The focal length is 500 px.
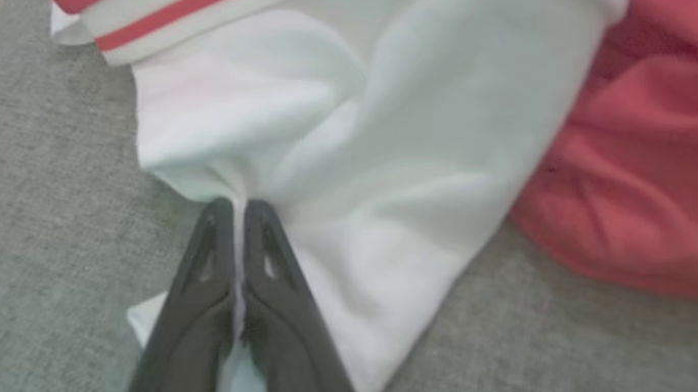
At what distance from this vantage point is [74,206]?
0.10 m

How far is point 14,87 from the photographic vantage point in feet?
0.38

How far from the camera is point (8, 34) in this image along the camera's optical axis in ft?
0.41

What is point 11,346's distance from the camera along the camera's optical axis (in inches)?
3.50

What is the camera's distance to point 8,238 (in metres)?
0.10

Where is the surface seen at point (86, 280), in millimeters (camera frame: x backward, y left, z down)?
(-94, 53, 18)

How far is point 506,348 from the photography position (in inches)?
3.55

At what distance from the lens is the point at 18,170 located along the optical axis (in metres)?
0.10

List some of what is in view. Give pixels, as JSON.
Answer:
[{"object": "red-and-white garment", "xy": [380, 93]}]

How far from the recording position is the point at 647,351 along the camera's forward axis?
0.10 m
